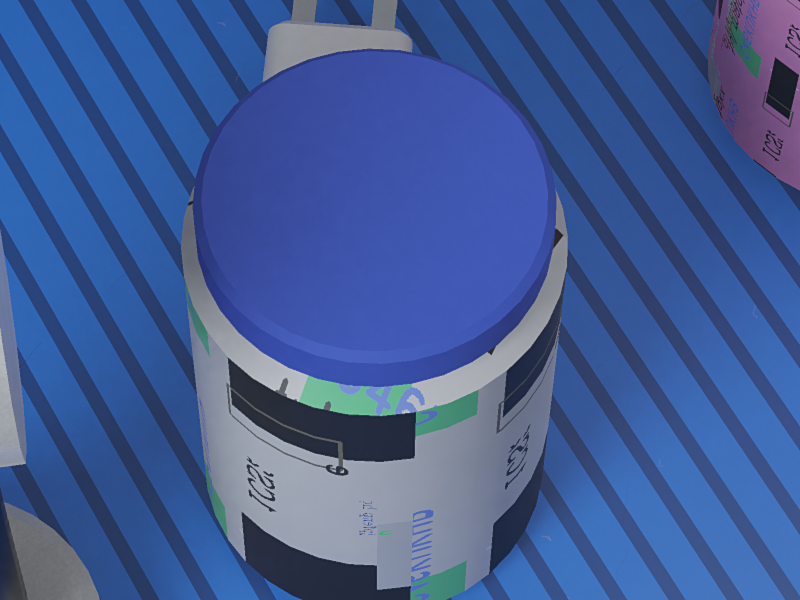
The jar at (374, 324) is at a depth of 658mm.
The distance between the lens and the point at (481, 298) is 661mm.
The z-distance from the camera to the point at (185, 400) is 803mm.
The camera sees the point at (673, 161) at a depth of 839mm.
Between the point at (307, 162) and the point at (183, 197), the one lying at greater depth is the point at (183, 197).
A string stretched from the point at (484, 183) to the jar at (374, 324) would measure 42mm.
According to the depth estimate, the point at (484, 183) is 674mm from the camera.
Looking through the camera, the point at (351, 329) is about 657mm away.
